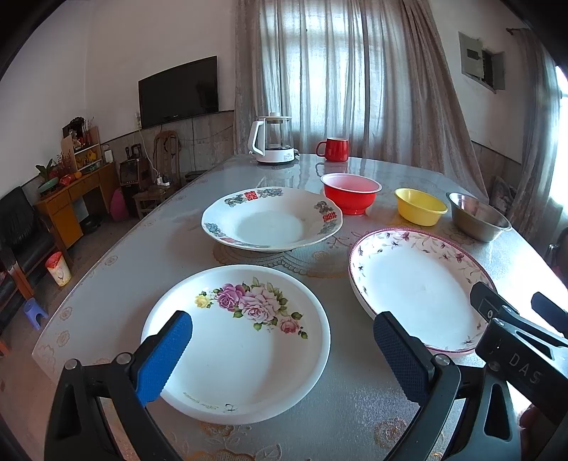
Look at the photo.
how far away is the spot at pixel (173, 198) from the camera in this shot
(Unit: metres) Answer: 0.470 metres.
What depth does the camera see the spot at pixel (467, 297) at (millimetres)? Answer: 193 millimetres.
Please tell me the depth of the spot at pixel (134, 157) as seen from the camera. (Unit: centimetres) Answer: 195.8 centimetres.
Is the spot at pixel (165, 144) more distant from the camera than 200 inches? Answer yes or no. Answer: No.
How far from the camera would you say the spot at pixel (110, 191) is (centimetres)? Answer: 205.0 centimetres.
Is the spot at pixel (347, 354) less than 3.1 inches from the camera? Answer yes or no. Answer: No.
